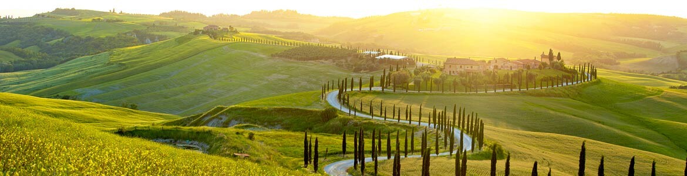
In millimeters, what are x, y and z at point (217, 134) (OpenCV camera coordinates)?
(-16453, 6098, 70562)

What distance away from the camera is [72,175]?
3186 centimetres

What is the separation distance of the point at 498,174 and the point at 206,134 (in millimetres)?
37407

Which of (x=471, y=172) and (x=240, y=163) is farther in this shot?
(x=471, y=172)

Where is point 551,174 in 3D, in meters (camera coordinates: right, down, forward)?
(23.33, 9.71, 60.53)

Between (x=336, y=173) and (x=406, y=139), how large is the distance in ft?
45.6

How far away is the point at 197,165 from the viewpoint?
138 ft

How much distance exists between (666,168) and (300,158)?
163ft

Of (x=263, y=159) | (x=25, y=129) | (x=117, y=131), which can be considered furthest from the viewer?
(x=117, y=131)

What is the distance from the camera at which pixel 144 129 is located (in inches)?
2938

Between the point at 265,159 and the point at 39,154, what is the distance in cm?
2761

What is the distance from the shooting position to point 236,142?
214 ft

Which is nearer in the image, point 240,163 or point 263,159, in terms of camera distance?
point 240,163

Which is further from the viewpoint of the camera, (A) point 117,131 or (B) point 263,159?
(A) point 117,131

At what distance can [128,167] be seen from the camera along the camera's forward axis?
36.6m

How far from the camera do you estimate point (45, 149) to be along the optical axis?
3750cm

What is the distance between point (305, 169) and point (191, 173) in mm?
22662

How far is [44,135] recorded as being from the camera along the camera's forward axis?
42.8 metres

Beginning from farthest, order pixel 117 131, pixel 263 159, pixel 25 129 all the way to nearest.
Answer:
1. pixel 117 131
2. pixel 263 159
3. pixel 25 129

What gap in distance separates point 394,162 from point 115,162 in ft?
98.4

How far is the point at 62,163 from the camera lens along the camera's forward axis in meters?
33.7

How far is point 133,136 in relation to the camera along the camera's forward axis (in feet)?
229

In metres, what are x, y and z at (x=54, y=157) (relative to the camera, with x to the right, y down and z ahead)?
(-18.65, 4.50, 34.91)
